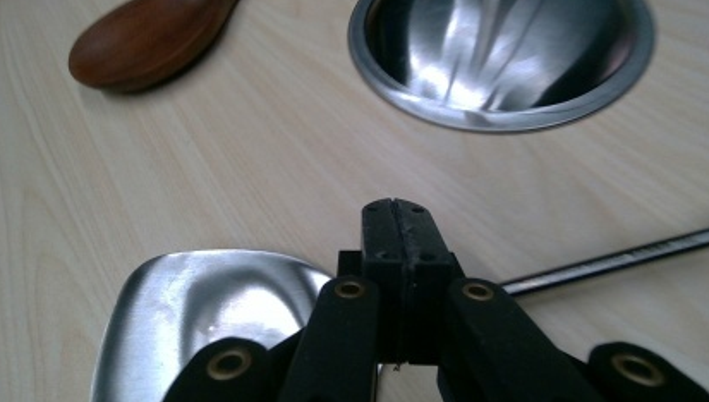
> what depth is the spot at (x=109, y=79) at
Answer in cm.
19.3 cm.
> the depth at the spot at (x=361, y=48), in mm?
190 mm.
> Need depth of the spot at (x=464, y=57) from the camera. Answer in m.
0.178 m.
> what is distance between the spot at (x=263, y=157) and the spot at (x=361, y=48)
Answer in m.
0.075 m.
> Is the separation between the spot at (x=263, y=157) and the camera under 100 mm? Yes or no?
No.
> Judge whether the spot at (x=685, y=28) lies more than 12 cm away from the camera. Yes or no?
Yes.
